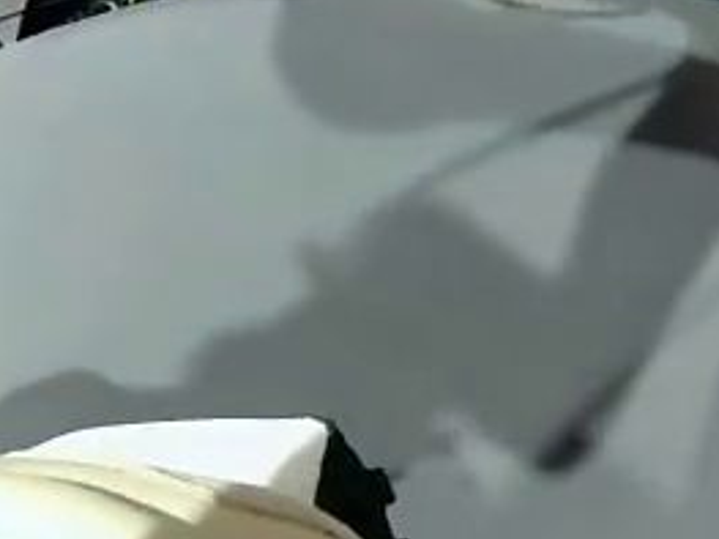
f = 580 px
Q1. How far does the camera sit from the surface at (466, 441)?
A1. approximately 33.2 centimeters

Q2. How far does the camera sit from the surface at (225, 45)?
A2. approximately 40.3 centimeters

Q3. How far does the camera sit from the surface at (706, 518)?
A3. approximately 32.0 centimeters

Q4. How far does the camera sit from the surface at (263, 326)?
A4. approximately 34.9 centimeters

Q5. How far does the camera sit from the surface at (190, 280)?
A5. approximately 35.6 centimeters

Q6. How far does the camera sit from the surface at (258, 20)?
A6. approximately 40.9 centimeters

